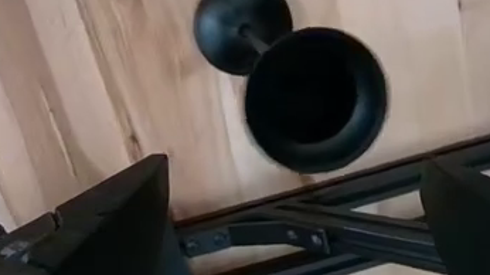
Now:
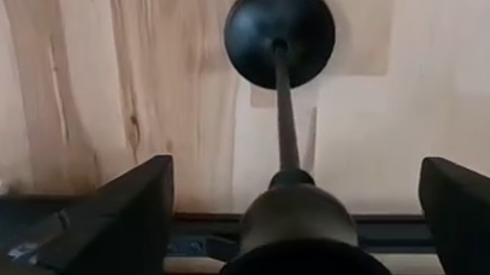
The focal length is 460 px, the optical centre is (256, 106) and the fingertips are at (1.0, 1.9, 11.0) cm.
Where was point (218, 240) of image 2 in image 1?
[240, 225]
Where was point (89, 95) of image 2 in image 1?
[87, 124]
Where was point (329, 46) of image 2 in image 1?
[288, 21]
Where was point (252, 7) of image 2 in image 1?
[213, 5]
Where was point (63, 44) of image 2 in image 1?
[52, 84]
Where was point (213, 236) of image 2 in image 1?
[233, 223]
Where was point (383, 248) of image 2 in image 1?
[384, 194]
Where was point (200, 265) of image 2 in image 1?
[229, 260]
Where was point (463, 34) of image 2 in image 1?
out of view
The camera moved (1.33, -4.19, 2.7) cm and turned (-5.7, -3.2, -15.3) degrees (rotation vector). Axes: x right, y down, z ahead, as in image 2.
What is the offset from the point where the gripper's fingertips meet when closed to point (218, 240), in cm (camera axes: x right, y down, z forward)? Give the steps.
Match in image 1: (240, 225)
Lens distortion: small
With the camera's turn undone = (240, 225) rotated by (5.7, 3.2, 15.3) degrees = (241, 173)
Shift in y = 173 − 240 = -67 px
Pixels from centre = 173 − 106 = 67 px
Depth = (focal length × move down − pixels from centre × move ahead) ÷ shift = (460 × (-4.19) − 67 × 2.7) ÷ (-67) = (-1927.4 − 180.9) ÷ (-67) = -2108.3 ÷ (-67) = 31.5 cm
Right of the camera = (x − centre x) × depth ÷ focal length = (218 − 256) × 31.5 ÷ 460 = -2.6 cm
Down from the camera = (y − centre y) × depth ÷ focal length = (240 − 106) × 31.5 ÷ 460 = 9.2 cm
From the fingertips = (right, down, depth) − fingertips = (-2.6, 9.2, 31.5) − (1.0, 1.9, 11.0) = (-3.6, 7.3, 20.5) cm
Would closing now pinch that exact spot? no
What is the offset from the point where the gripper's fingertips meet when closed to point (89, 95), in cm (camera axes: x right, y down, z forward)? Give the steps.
Match in image 1: (87, 124)
Lens distortion: small
With the camera's turn undone = (87, 124) rotated by (5.7, 3.2, 15.3) degrees = (122, 37)
Shift in y = 37 − 95 = -58 px
Pixels from centre = 37 − 106 = -69 px
Depth = (focal length × move down − pixels from centre × move ahead) ÷ shift = (460 × (-4.19) − (-69) × 2.7) ÷ (-58) = (-1927.4 − (-186.3)) ÷ (-58) = -1741.1 ÷ (-58) = 30.0 cm
Right of the camera = (x − centre x) × depth ÷ focal length = (89 − 256) × 30.0 ÷ 460 = -10.9 cm
Down from the camera = (y − centre y) × depth ÷ focal length = (95 − 106) × 30.0 ÷ 460 = -0.7 cm
From the fingertips = (right, down, depth) − fingertips = (-10.9, -0.7, 30.0) − (1.0, 1.9, 11.0) = (-11.9, -2.6, 19.0) cm
Would closing now pinch that exact spot? no
